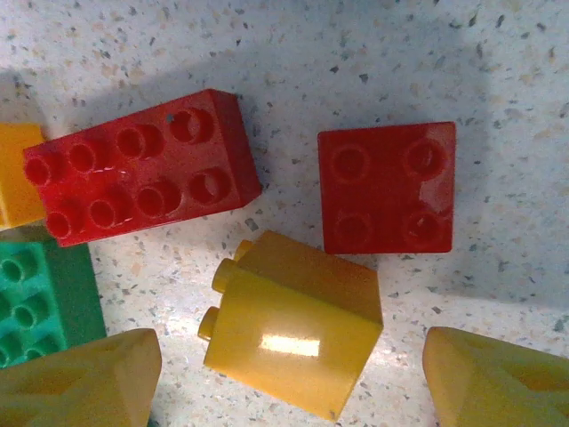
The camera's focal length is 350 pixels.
[request] If you traced a finger across the picture starting from its right side, would it hit the longer red brick at (x=142, y=164) after the yellow brick at (x=292, y=329)?
[reply] yes
[request] A curtain drawn sideways across the camera's view hides the green brick at (x=40, y=298) sooner than the longer red brick at (x=142, y=164). Was it drawn from the left or right?
[reply] left
[request] Suppose a tracker confused the two and placed the yellow brick at (x=292, y=329) at the green brick at (x=40, y=298)'s location. In the image, is its error toward the left or right?
[reply] left
[request] Right or left: which direction should I push the red square brick at (x=388, y=189) to close its gap with the photo's centre line?
[reply] left
[request] Suppose the image is cut down the middle and the two halves trade places. Would the red square brick at (x=388, y=189) then sit in the right-hand half?
[reply] no
